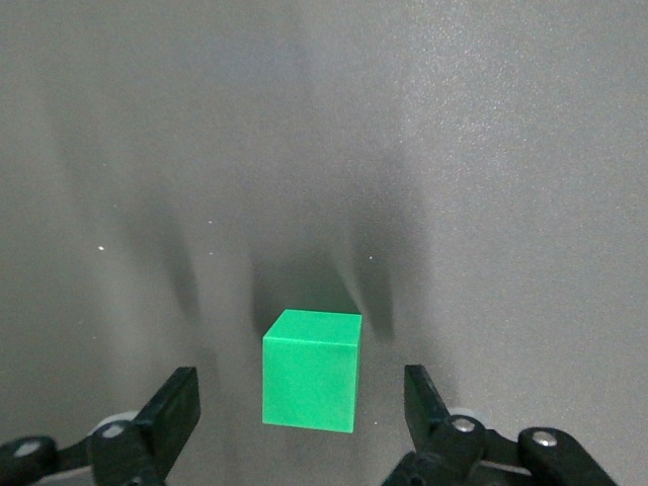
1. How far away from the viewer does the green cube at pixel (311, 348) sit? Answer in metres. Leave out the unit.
0.139
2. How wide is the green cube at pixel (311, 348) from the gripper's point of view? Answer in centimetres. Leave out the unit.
3.4
